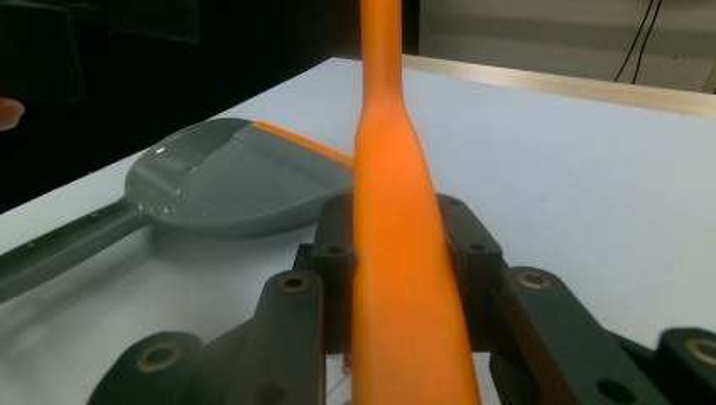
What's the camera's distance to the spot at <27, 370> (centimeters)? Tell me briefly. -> Close to 18.6 cm.
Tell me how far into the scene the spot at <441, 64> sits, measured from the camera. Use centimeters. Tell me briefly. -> Approximately 50.0 cm.
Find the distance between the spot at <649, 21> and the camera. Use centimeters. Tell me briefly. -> 107.0 cm or so.
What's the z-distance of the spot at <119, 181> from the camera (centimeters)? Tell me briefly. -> Roughly 32.4 cm.
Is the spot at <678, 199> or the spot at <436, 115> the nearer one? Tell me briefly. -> The spot at <678, 199> is nearer.
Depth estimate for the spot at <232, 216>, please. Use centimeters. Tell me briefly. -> It's 26.1 cm away.
